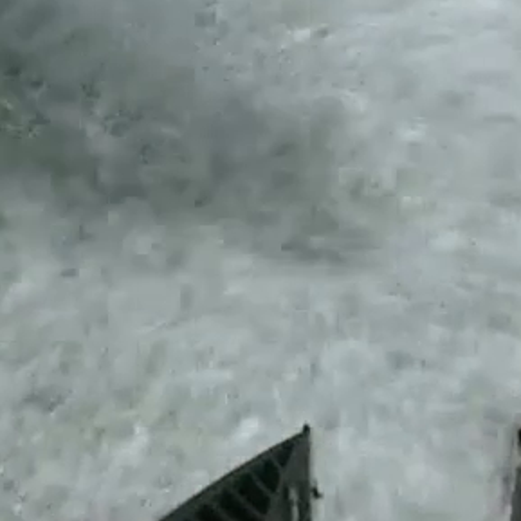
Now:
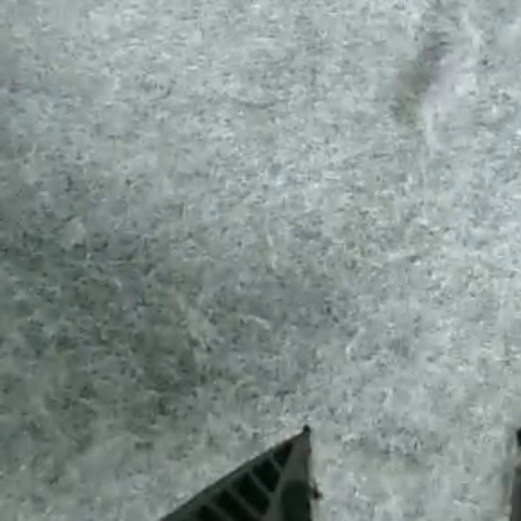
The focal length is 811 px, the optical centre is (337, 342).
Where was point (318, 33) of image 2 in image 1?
out of view
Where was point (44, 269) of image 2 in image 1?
out of view
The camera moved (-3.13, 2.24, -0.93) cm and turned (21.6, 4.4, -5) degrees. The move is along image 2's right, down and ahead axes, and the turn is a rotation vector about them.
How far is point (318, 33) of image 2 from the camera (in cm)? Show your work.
Match in image 1: out of view, so can't triangulate
Depth: about 21.3 cm
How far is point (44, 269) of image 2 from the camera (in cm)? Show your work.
Match in image 1: out of view, so can't triangulate
Depth: about 18.3 cm
